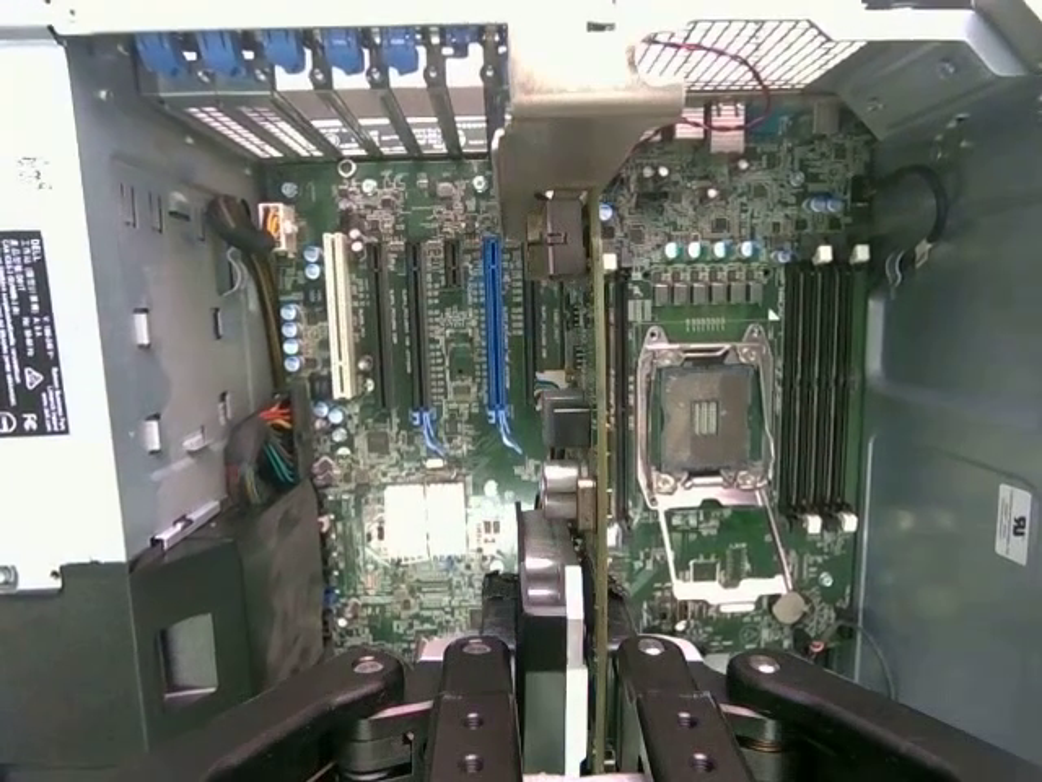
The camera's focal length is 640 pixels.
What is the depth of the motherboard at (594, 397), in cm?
35.2
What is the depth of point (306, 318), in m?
0.343
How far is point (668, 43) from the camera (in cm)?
22.8
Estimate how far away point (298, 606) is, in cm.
30.8
